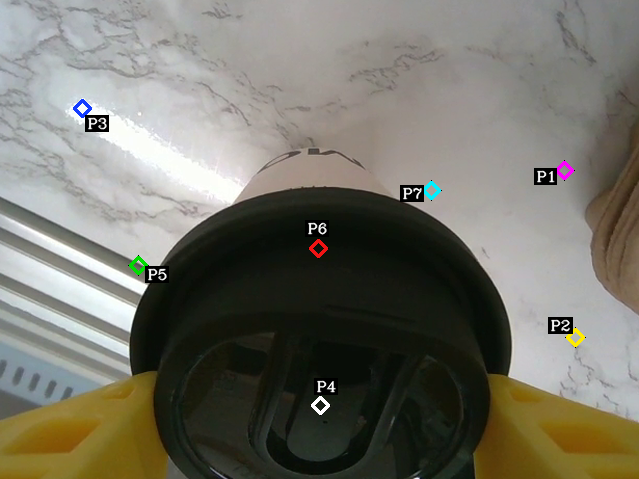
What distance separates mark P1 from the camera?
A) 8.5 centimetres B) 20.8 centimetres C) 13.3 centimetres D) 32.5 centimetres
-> B
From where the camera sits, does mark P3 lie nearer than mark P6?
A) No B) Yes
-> A
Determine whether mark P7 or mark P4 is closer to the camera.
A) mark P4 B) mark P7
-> A
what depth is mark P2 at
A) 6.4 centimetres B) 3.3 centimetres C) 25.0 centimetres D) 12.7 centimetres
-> C
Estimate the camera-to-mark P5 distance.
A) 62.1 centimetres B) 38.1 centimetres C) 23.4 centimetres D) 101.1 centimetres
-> C
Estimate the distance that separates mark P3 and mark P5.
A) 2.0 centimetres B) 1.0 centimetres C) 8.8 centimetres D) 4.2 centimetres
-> C
